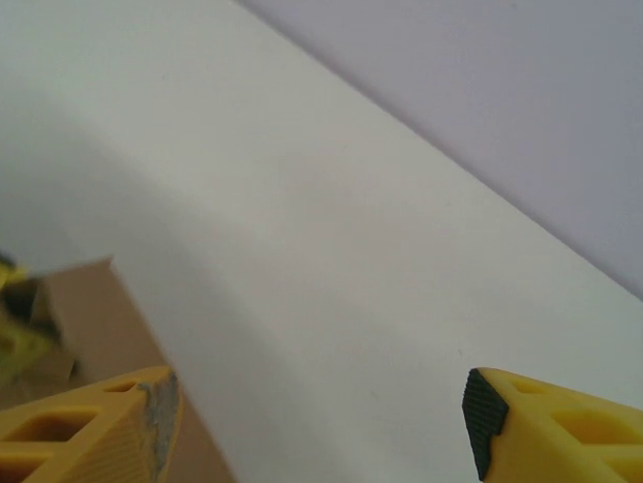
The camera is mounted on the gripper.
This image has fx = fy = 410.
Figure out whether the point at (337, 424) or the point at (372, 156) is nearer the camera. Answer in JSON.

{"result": "point at (337, 424)"}

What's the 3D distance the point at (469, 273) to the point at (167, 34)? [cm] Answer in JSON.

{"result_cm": 42}

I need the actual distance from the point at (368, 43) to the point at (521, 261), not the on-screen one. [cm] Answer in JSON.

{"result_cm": 31}

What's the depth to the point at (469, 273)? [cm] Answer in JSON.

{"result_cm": 43}

